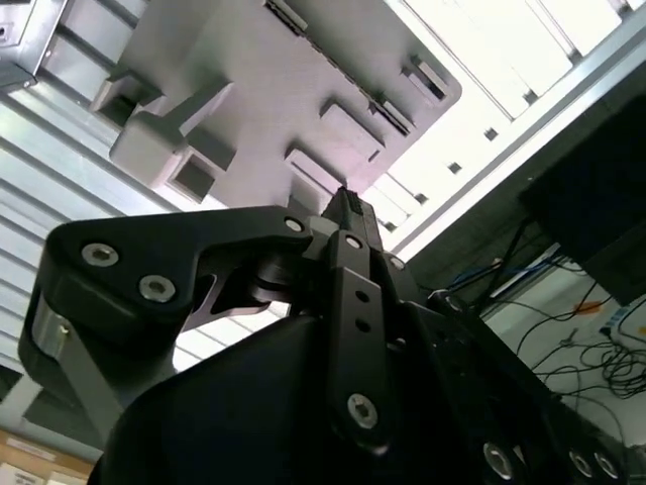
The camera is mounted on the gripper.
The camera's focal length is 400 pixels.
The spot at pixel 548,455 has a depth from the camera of 0.078 m.
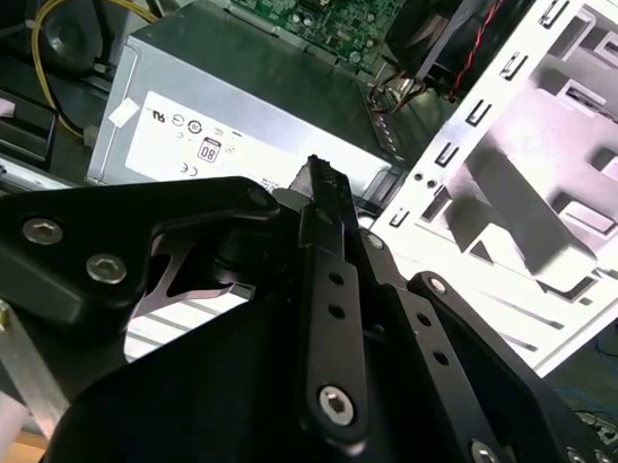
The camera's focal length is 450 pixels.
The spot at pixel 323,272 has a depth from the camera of 0.092 m.
